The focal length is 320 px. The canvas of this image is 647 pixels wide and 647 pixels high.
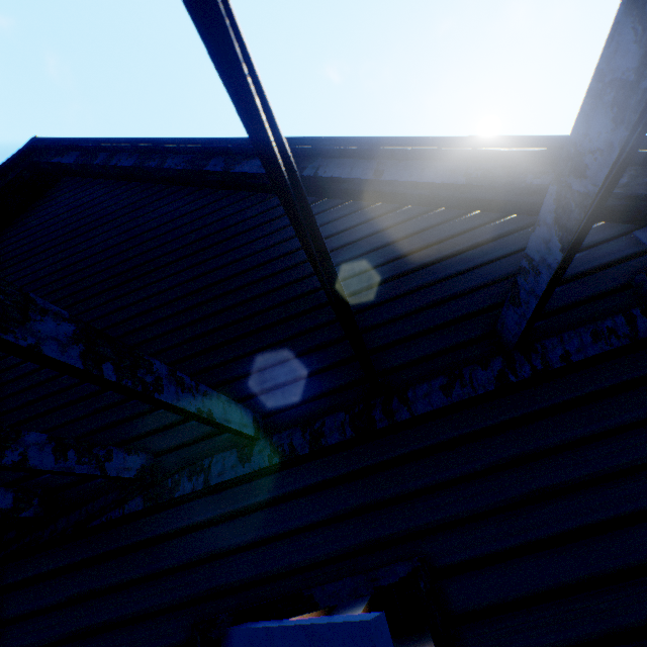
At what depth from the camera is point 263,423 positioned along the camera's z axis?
6.83 feet

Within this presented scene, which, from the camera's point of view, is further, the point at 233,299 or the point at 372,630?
the point at 233,299

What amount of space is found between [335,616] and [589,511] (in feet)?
3.96

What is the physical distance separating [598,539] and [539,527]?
0.73ft

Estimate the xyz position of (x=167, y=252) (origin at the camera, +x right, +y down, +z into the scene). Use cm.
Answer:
(-155, -71, 321)

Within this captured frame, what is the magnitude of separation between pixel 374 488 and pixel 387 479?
3.4 inches

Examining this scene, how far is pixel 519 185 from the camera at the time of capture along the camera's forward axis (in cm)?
191

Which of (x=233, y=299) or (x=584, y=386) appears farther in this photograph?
(x=233, y=299)

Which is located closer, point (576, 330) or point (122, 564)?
point (576, 330)

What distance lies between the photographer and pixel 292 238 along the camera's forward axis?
2814mm

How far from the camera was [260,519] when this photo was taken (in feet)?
5.96

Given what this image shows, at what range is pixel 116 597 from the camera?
71.9 inches

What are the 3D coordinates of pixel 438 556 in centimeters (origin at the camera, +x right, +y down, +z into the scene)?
(54, 110, 153)

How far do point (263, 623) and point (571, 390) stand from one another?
73.9 inches

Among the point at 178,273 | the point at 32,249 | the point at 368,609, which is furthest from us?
the point at 368,609

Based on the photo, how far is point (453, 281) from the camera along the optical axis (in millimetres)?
2186

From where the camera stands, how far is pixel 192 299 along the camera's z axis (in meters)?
2.79

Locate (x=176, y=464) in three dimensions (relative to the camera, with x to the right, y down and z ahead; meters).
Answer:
(-0.96, 0.92, 2.11)

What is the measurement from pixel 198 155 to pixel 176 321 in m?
1.66

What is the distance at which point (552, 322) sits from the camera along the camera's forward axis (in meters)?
1.88

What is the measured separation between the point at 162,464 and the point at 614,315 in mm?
2846

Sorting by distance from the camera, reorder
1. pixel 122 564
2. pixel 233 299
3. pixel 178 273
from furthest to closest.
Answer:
pixel 178 273, pixel 233 299, pixel 122 564

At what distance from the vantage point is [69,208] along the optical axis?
13.9ft
